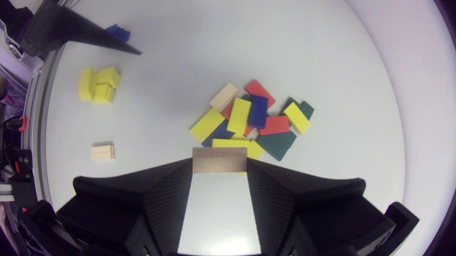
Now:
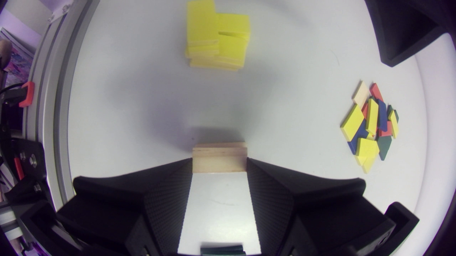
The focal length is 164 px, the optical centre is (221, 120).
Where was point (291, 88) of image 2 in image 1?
[142, 107]
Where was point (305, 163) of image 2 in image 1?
[154, 160]
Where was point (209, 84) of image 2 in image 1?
[99, 113]
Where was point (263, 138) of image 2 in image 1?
[123, 143]
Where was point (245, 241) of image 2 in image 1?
hidden
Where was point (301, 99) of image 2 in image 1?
[149, 113]
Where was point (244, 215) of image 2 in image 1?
hidden
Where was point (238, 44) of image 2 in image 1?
[104, 89]
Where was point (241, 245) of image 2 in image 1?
hidden
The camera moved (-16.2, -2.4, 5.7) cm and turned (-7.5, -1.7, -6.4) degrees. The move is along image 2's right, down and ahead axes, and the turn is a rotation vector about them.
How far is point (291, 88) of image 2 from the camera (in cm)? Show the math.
Same point in image 1: (142, 107)
Lens distortion: too large to triangulate
Depth by eye ≈ 14.2 cm
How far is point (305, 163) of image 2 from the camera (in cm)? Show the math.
Same point in image 1: (154, 160)
Lens distortion: too large to triangulate
Depth by eye ≈ 13.7 cm
